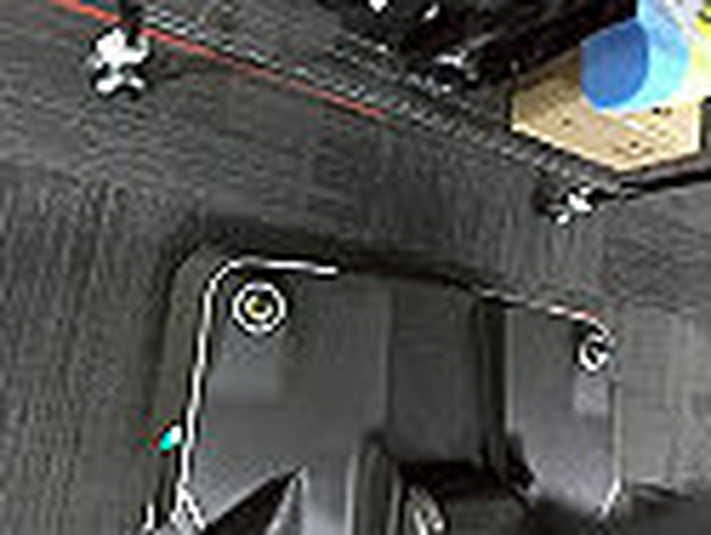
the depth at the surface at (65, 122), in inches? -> 29.9 inches
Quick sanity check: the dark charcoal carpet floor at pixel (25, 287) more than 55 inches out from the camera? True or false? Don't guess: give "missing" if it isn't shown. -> false
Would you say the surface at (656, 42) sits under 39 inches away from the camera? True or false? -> true
